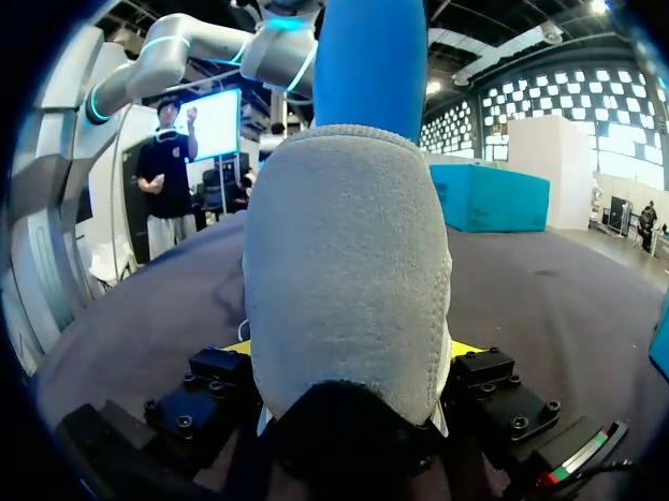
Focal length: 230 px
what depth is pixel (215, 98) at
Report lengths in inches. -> It's roughly 60.5 in from the lens.
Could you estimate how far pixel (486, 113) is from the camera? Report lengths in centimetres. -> Pixel (486, 113) sits about 411.9 cm away.
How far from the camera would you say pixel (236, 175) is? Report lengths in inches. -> About 146.7 in from the camera.
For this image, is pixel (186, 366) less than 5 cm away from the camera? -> no
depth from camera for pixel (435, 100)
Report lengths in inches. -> Around 201.4 in.
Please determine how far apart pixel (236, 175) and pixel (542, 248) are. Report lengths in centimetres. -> 430.3 cm
